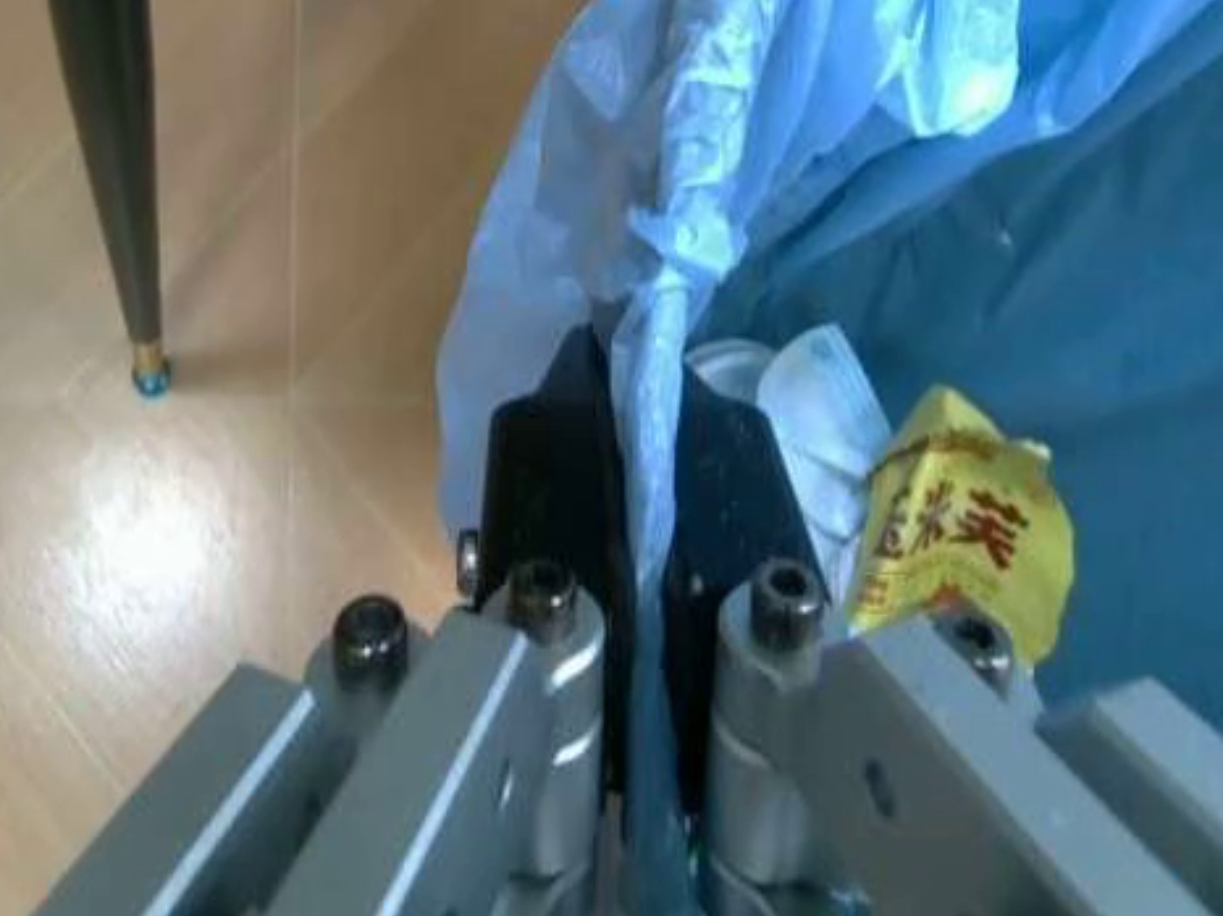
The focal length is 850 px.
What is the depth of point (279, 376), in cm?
79.8
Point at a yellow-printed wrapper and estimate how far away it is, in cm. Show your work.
Pixel: (967, 520)
Endpoints: (869, 504), (1070, 543)
Size in pixels = sqrt((1070 - 869)^2 + (543 - 504)^2) = 205 px
Real size ≈ 5.2 cm
Depth = focal length * real size / size in pixels = 850 * 5.2 / 205 = 21.6 cm
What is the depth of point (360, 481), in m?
0.802
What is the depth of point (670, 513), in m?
0.097
